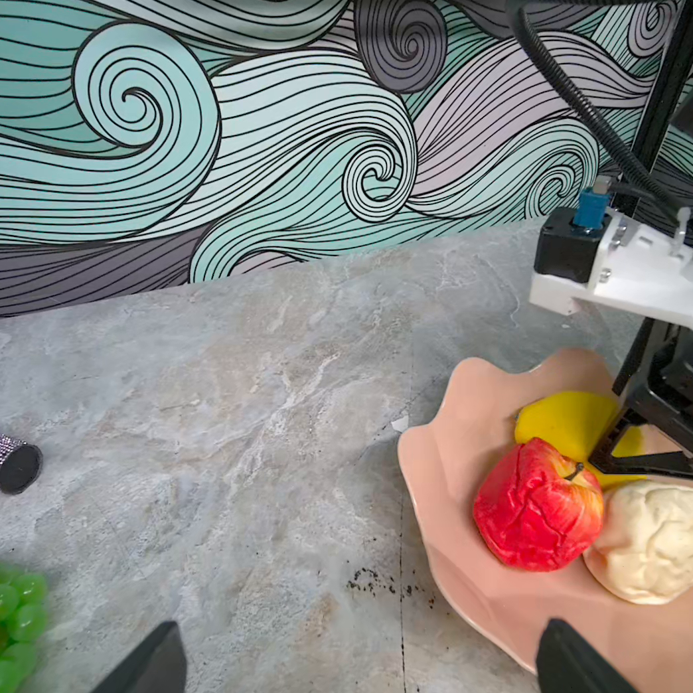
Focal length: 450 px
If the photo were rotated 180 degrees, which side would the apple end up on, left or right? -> left
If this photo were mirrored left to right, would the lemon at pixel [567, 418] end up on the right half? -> no
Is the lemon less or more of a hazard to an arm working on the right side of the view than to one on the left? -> more
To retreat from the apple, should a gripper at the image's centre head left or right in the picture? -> left
